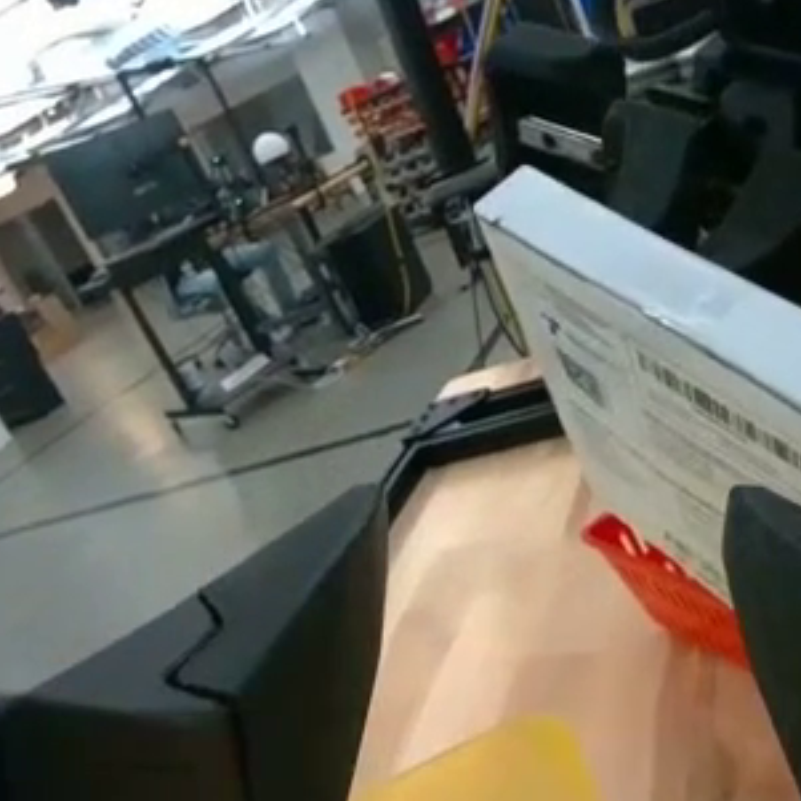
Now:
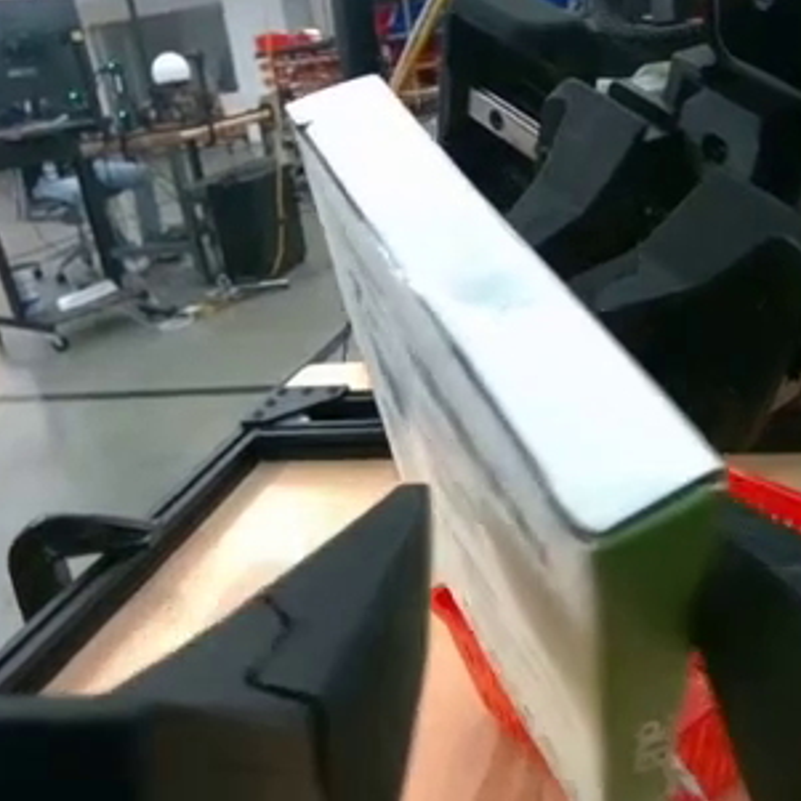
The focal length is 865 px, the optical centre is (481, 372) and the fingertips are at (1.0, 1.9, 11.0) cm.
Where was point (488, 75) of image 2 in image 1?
[532, 107]
